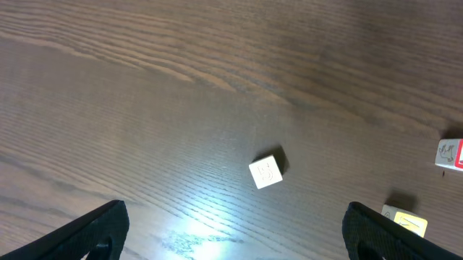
<question>What lateral offset do the fingertips have to make up to be aligned with the block at pixel x=265, y=172?
(A) 4 centimetres to the left (B) 4 centimetres to the right</question>
<answer>B</answer>
<question>Suppose you drive the end effector forward by 9 centimetres. Would you still come up short of the block at pixel x=265, y=172?
(A) No (B) Yes</question>
<answer>B</answer>
